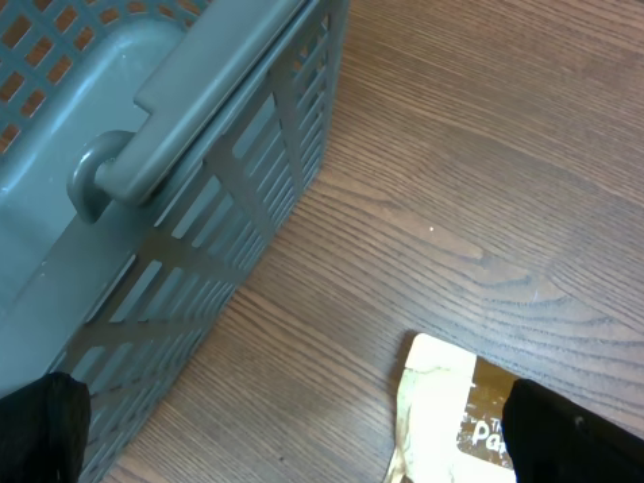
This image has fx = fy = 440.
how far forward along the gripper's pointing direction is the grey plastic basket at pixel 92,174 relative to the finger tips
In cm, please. The grey plastic basket at pixel 92,174: 1.4 centimeters.
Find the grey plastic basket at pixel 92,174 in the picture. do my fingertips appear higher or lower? In the picture, the fingertips appear lower than the grey plastic basket at pixel 92,174.
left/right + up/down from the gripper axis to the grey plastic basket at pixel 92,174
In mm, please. Move 39 millimeters left and 46 millimeters up.
